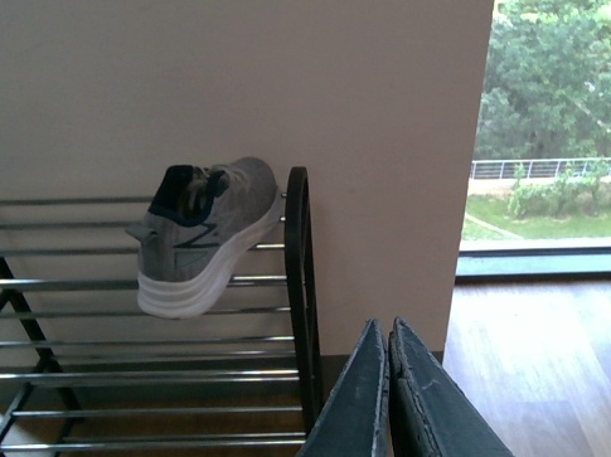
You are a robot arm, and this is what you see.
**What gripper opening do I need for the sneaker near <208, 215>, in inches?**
4.2

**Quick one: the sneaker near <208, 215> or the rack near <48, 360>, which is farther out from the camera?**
rack

